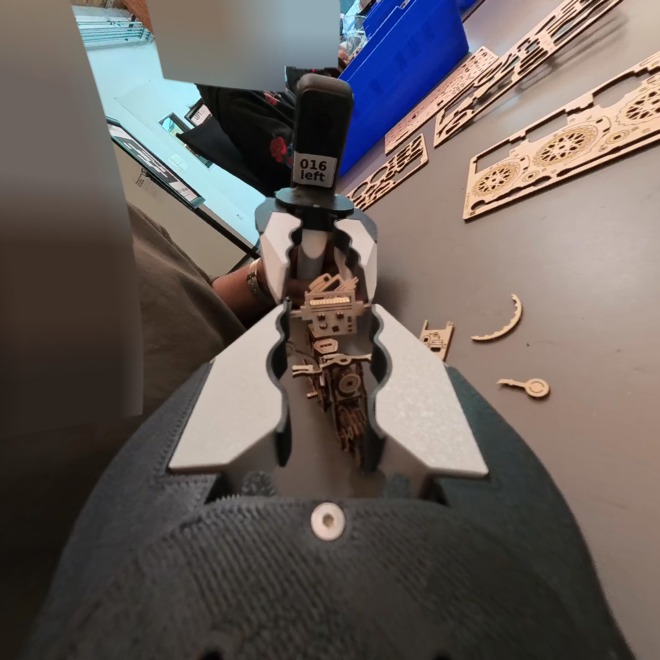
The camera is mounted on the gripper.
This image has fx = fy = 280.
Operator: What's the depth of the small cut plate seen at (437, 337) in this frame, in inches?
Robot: 7.3 in
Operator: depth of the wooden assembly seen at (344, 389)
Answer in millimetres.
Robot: 160 mm
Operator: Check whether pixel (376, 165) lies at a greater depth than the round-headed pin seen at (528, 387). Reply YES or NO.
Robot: YES
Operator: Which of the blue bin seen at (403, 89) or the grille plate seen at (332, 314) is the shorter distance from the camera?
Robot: The grille plate
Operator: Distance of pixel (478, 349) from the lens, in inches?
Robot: 6.5 in
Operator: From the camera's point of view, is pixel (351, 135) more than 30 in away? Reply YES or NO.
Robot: NO
